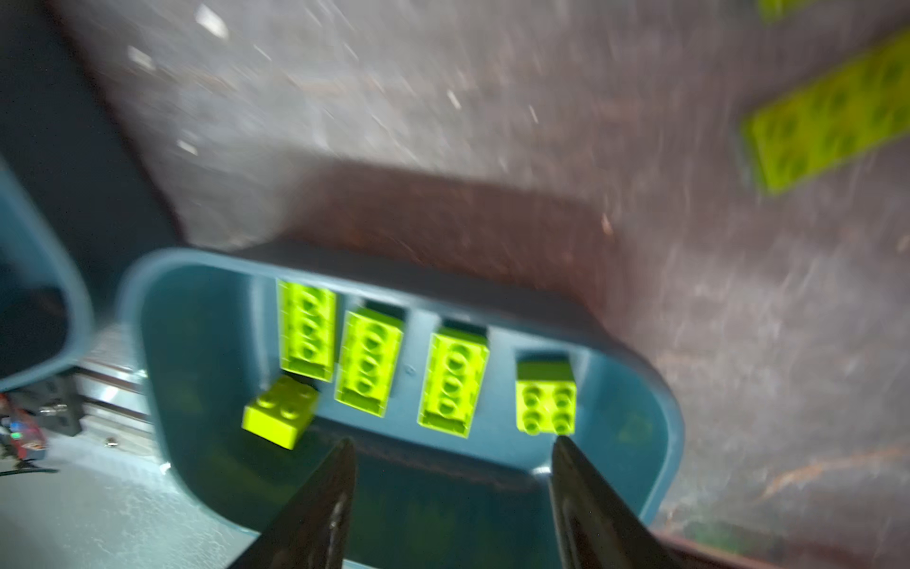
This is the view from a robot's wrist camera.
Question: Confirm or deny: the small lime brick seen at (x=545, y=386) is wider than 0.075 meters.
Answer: no

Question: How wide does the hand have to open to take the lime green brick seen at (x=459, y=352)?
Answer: 0.033 meters

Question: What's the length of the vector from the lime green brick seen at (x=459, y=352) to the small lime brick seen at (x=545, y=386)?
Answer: 0.050 meters

